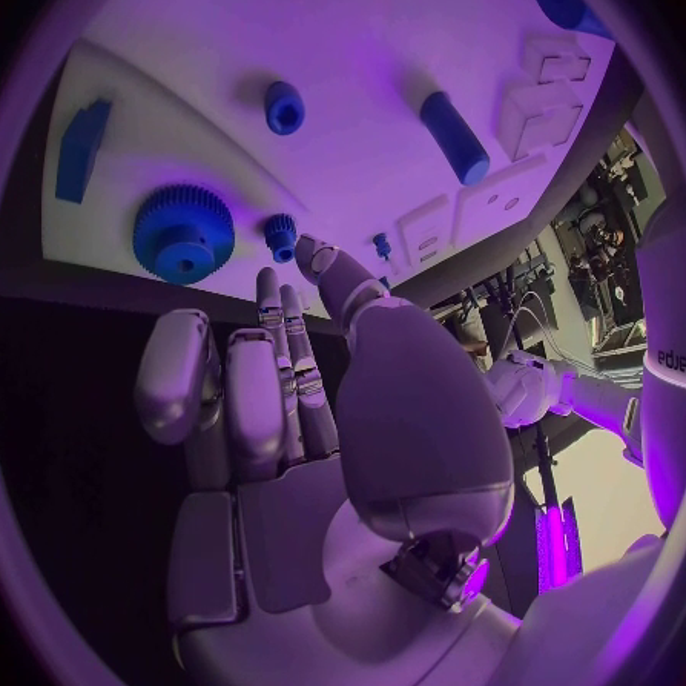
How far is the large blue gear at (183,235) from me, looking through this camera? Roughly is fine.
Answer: 81 mm
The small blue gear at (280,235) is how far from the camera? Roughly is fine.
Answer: 123 mm
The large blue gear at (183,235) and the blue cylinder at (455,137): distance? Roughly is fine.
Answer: 133 mm
